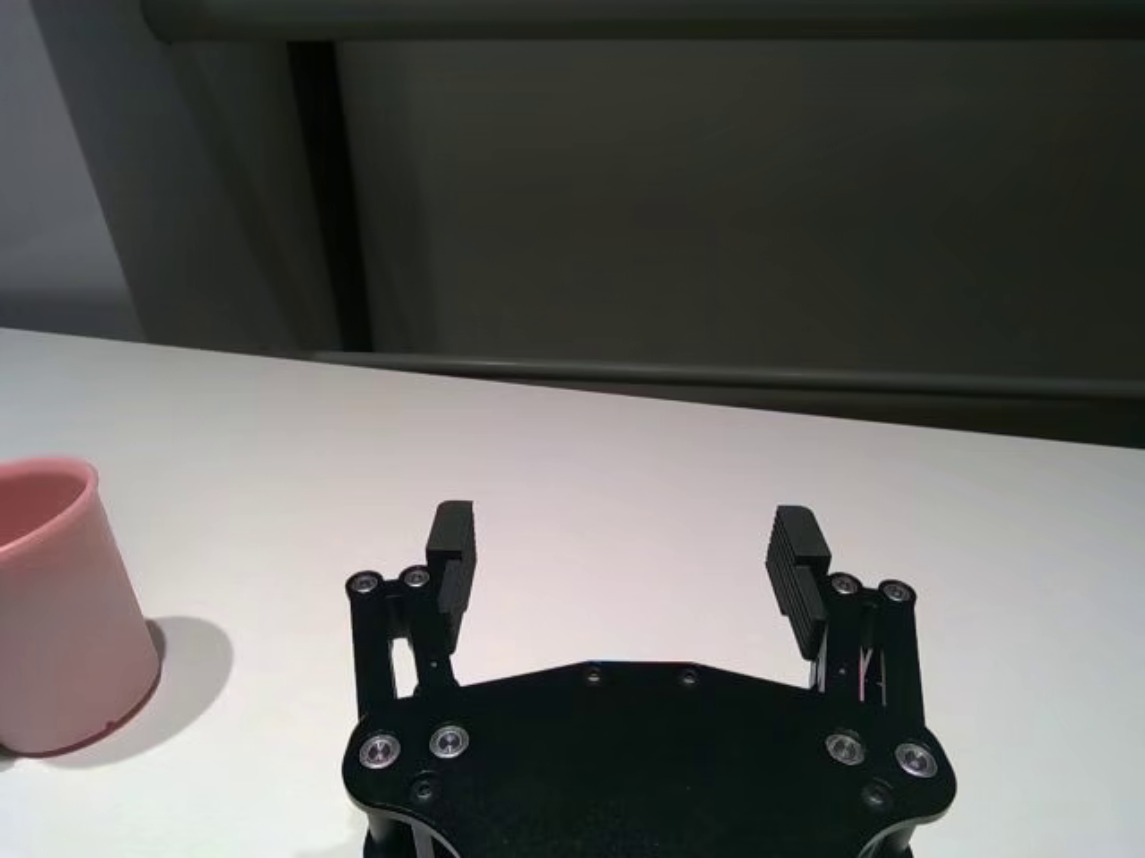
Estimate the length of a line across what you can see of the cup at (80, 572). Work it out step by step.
Real size ≈ 10.2 cm
Edge pixels: (80, 460), (80, 748)
Size in pixels = 748 - 460 = 288 px
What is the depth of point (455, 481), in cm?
38.6
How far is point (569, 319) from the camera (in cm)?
96.3
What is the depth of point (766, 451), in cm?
41.1
